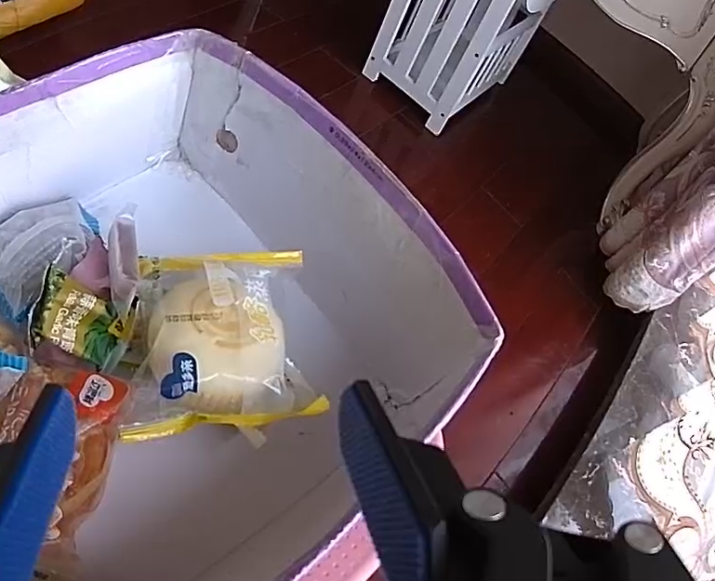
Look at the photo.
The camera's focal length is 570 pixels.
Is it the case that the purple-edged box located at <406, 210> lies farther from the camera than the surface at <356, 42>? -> nope
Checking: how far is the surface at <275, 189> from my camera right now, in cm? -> 34.7 cm
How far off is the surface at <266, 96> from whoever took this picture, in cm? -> 30.7 cm
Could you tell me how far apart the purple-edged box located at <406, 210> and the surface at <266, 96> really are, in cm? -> 10.3 cm
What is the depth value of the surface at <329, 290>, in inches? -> 14.0 in
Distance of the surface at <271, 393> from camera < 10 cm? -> nope
